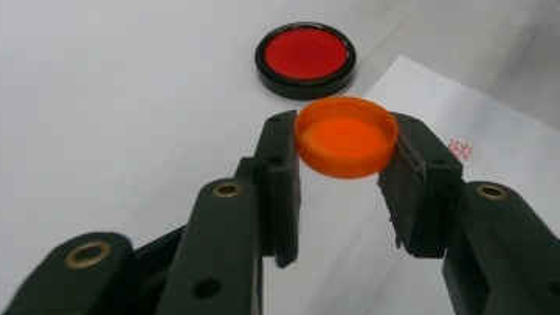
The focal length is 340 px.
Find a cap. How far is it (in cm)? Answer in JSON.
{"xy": [346, 135], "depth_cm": 8.3}
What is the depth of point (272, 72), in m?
0.218
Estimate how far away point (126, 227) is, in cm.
17.0
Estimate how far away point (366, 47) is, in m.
0.254
